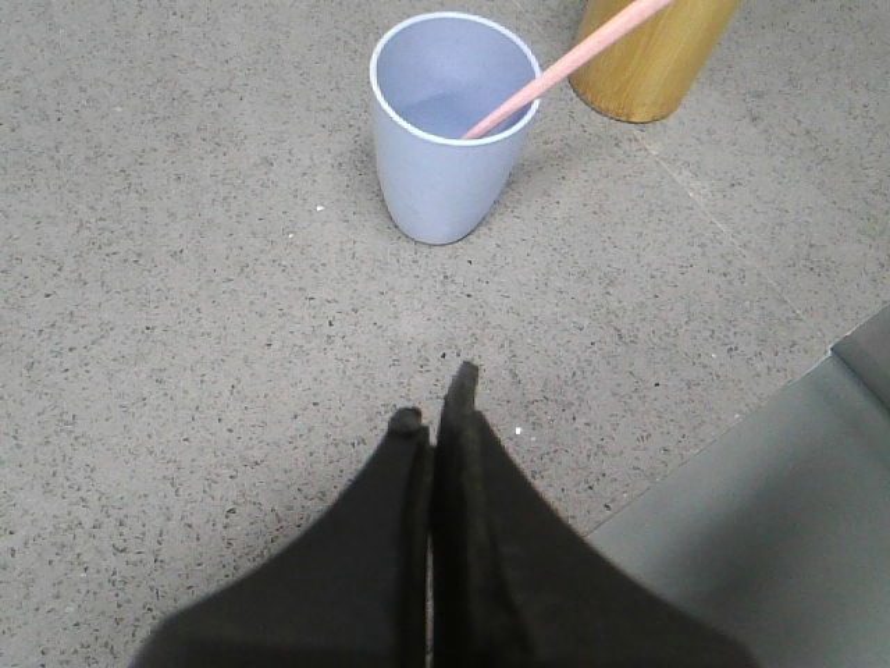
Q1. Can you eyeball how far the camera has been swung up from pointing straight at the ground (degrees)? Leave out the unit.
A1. 25

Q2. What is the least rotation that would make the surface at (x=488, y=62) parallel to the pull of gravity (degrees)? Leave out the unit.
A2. 5

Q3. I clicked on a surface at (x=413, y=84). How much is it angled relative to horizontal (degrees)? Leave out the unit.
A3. 90

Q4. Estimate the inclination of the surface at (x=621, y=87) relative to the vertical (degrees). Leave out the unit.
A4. 0

